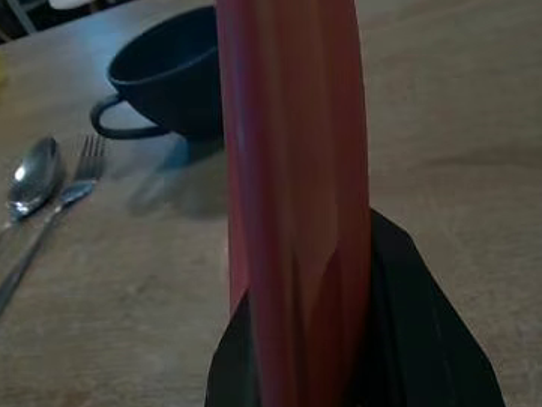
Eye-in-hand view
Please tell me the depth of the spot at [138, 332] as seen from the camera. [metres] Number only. 0.273
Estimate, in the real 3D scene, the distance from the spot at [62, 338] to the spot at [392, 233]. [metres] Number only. 0.238
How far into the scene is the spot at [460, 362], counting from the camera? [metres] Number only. 0.071
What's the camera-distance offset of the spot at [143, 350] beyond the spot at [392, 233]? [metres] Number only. 0.174
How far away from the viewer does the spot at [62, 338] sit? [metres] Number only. 0.289
